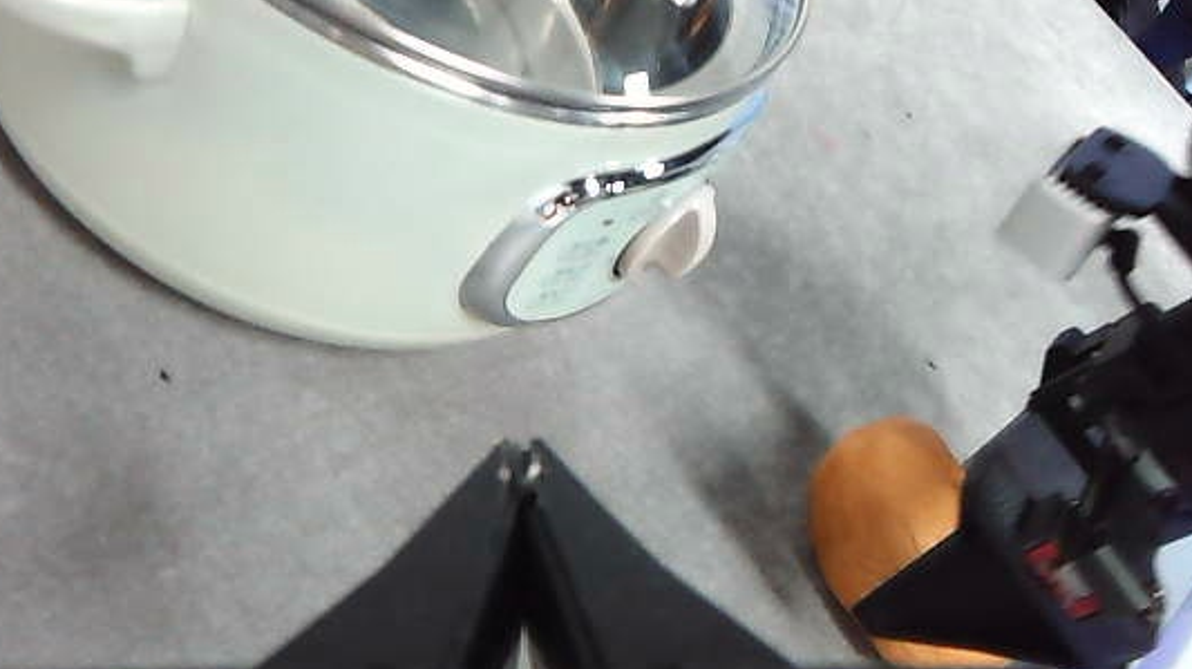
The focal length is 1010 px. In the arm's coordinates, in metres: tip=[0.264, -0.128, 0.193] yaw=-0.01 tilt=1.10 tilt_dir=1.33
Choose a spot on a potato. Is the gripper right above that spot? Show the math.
Potato: at (888, 504)
Spot straight below the gripper: below the picture
Gap right in the picture: about 0.201 m
Gap up in the picture: about 0.107 m
Picture right, in the arm's axes = (cos(yaw), sin(yaw)) = (cos(-0.01), sin(-0.01)) = (1.000, -0.010)
Picture up, in the arm's axes = (-sin(yaw), cos(yaw)) = (0.010, 1.000)
Move = gap right * picture right + gap up * picture up = 0.201 * (1.000, -0.010) + 0.107 * (0.010, 1.000) = (0.202, 0.105) m
Goal = tip + move = (0.264, -0.128) + (0.202, 0.105) = (0.466, -0.023) m
Length of the move = sqrt(0.202^2 + 0.105^2) = 0.228 m
Lined up (within 0.02 m)? 0.228 >= 0.02, so no
